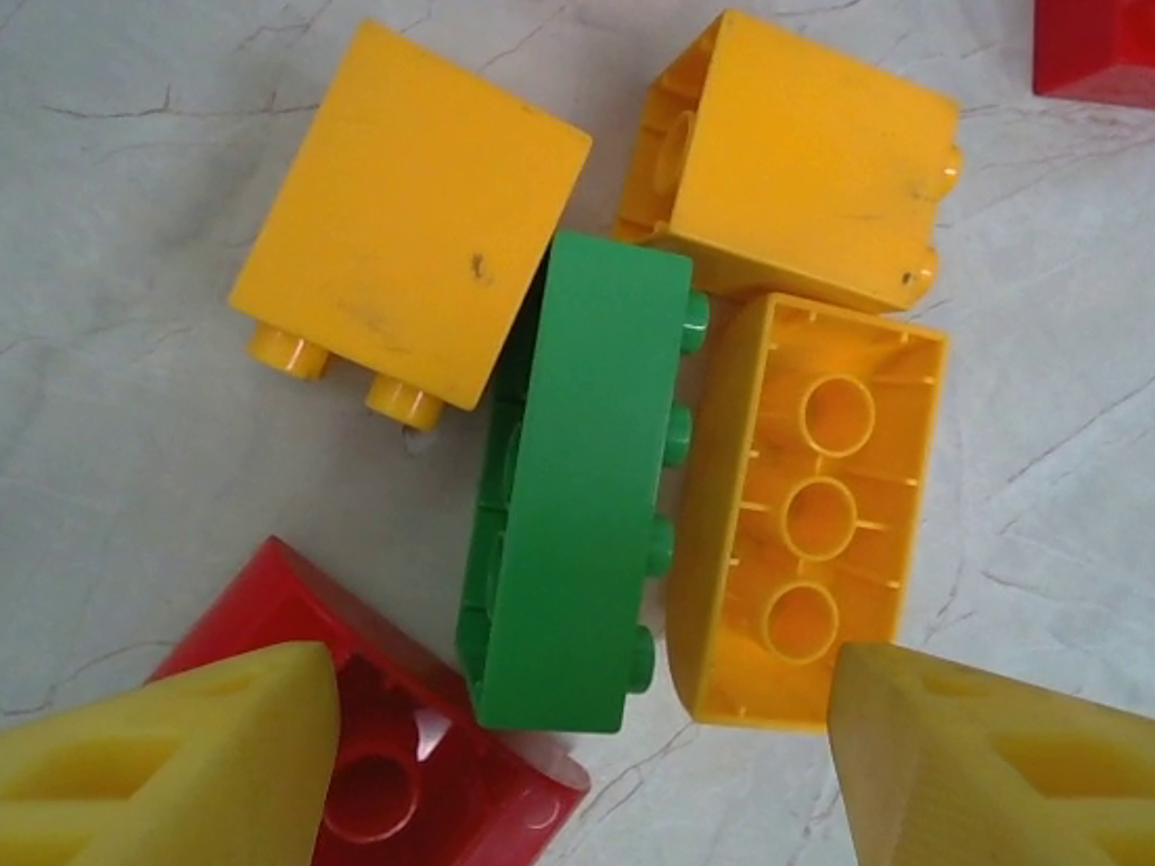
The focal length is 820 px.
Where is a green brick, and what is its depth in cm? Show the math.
Position in the image: (580, 482)
Edges: (541, 728), (617, 242)
Apparent size = √((617 - 541)² + (728 - 242)²) = 492 px
Real size ≈ 6.3 cm
Distance = focal length × real size / apparent size = 820 × 6.3 / 492 = 10.5 cm
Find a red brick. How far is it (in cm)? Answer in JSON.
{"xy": [392, 764], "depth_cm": 11.4}
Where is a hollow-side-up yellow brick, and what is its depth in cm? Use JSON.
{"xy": [810, 482], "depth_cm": 12.2}
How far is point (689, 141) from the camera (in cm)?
10.9
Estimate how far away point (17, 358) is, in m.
0.117
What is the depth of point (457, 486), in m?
0.132
